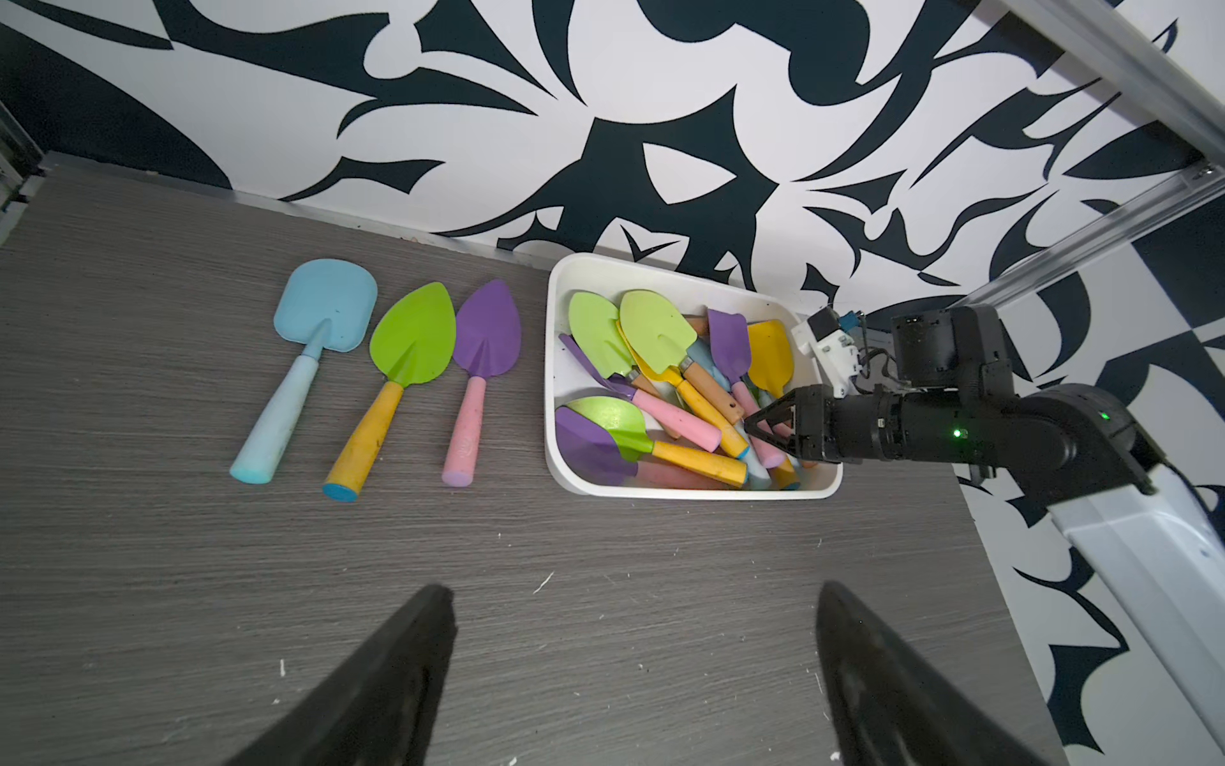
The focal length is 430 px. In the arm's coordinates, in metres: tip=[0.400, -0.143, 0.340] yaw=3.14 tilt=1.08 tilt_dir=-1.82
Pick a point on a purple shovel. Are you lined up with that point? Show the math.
Purple shovel: at (487, 320)
Spot straight below the gripper: (465, 642)
Gap right in the image ≈ -0.030 m, ignoring height (the point only appears right of the landing spot because of the viewpoint)
Gap up in the image ≈ 0.280 m
Image right, in the arm's axes = (cos(yaw), sin(yaw)) = (cos(3.14), sin(3.14)) = (-1.000, 0.002)
Image up, in the arm's axes = (-sin(yaw), cos(yaw)) = (-0.002, -1.000)
Move = gap right × image right + gap up × image up = -0.030 × (-1.000, 0.002) + 0.280 × (-0.002, -1.000) = (0.029, -0.280) m
New position = tip + move = (0.400, -0.143) + (0.029, -0.280) = (0.429, -0.423) m
Distance to move = √(0.029² + (-0.280)²) = 0.281 m
Lined up (within 0.02 m)? 0.281 ≥ 0.02, so no
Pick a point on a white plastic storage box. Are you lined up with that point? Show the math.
White plastic storage box: at (601, 275)
Spot straight below the gripper: (465, 642)
Gap right in the image ≈ 0.080 m
Gap up in the image ≈ 0.334 m
Image right, in the arm's axes = (cos(yaw), sin(yaw)) = (cos(3.14), sin(3.14)) = (-1.000, 0.002)
Image up, in the arm's axes = (-sin(yaw), cos(yaw)) = (-0.002, -1.000)
Move = gap right × image right + gap up × image up = 0.080 × (-1.000, 0.002) + 0.334 × (-0.002, -1.000) = (-0.081, -0.334) m
New position = tip + move = (0.400, -0.143) + (-0.081, -0.334) = (0.319, -0.477) m
Distance to move = √((-0.081)² + (-0.334)²) = 0.344 m
Lined up (within 0.02 m)? 0.344 ≥ 0.02, so no
